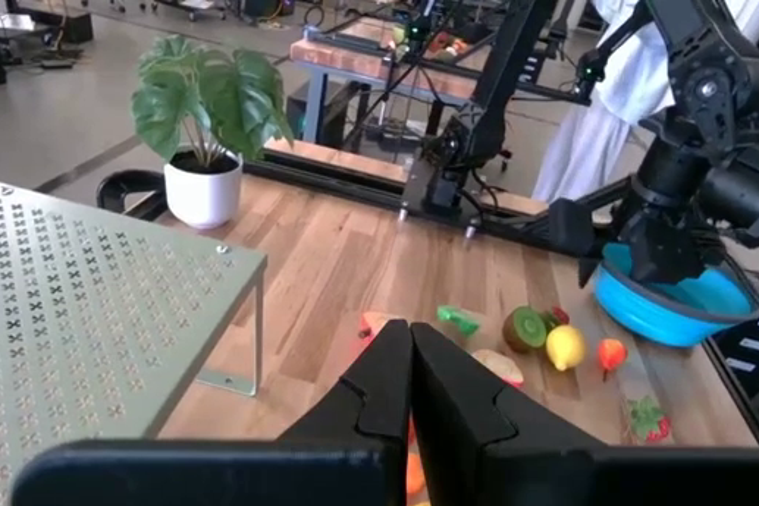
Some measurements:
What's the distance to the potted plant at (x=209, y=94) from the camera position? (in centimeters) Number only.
48.6
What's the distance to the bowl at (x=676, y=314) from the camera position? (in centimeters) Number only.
54.9
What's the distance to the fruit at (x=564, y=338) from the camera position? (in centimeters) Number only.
51.4
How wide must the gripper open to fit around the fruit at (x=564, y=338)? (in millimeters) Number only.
41
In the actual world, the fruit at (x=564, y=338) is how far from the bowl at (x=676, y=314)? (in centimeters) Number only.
15.2
